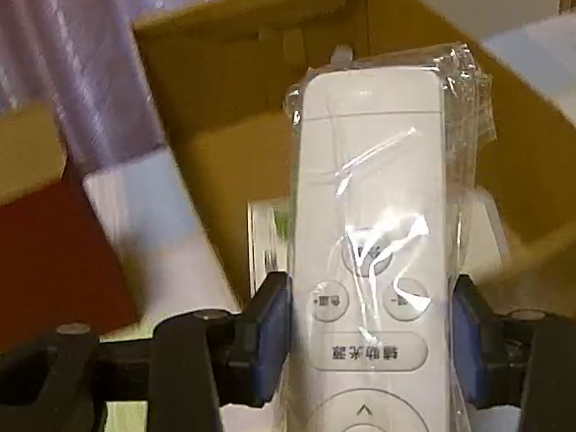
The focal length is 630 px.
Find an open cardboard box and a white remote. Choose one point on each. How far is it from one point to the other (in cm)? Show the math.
Open cardboard box: pixel (563, 171), depth ≈ 36.1 cm
White remote: pixel (370, 238), depth ≈ 14.4 cm
Difference across the image ≈ 11.4 cm
Depth difference = 36.1 - 14.4 = 21.7 cm
Total distance = √(difference across the image² + depth difference²) = √(11.4² + 21.7²) = 24.5 cm
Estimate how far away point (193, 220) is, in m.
0.473
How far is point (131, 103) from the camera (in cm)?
140.8
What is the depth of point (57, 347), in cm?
8.5
